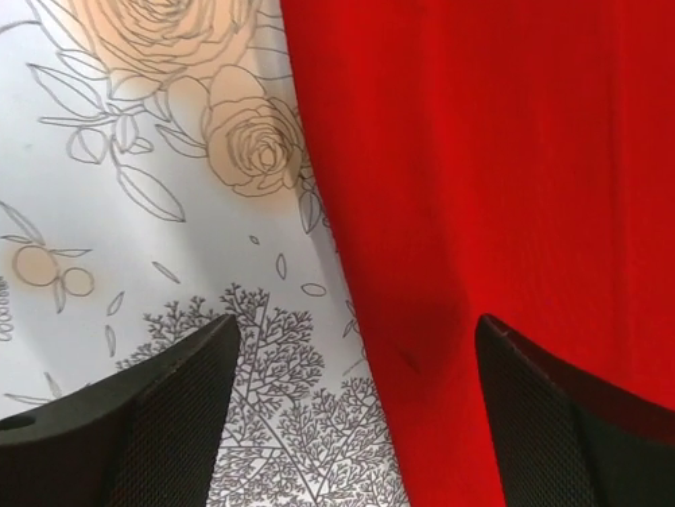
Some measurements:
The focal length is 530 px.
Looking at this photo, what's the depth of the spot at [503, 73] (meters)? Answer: 0.14 m
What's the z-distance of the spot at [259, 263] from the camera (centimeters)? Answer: 15 cm
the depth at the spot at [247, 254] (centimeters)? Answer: 15 cm
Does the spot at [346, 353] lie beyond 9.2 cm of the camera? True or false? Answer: true
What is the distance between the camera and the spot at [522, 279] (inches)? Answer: 7 in
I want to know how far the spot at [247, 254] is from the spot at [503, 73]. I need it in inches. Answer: 3 in
